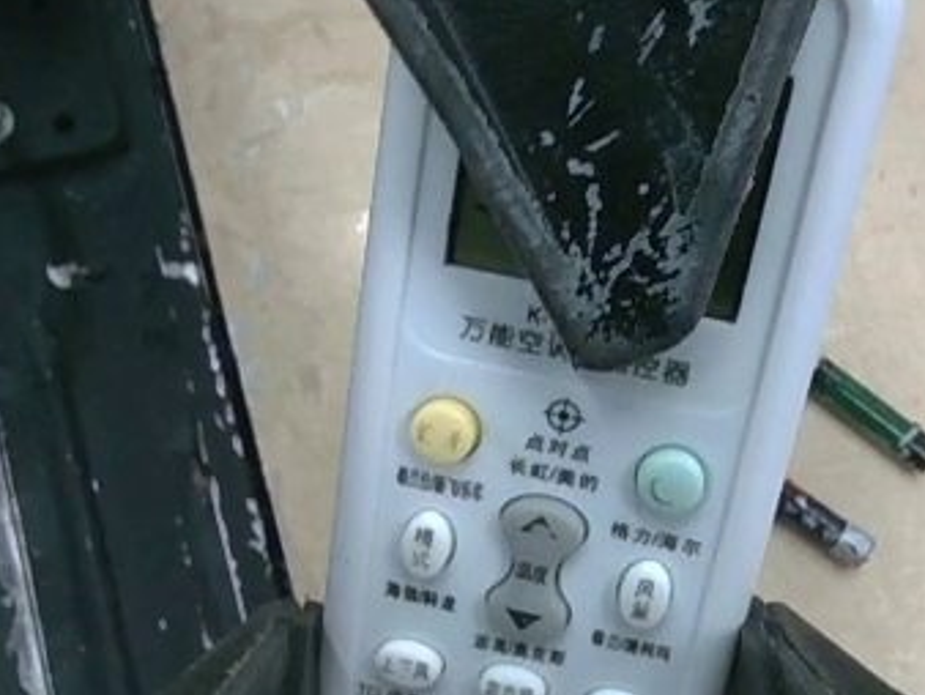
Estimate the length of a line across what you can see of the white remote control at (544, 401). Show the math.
Actual size ≈ 4.7 cm
Edges: (357, 352), (784, 464)
Size in pixels = √((784 - 357)² + (464 - 352)²) = 441 px
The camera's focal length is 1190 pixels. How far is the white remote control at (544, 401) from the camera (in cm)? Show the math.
Distance = focal length × actual size / size in pixels = 1190 × 4.7 / 441 = 12.7 cm
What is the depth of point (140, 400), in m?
0.321
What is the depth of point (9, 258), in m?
0.326
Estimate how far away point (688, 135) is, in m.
0.106
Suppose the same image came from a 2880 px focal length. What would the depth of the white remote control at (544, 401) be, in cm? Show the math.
Distance = focal length × actual size / size in pixels = 2880 × 4.7 / 441 = 30.7 cm
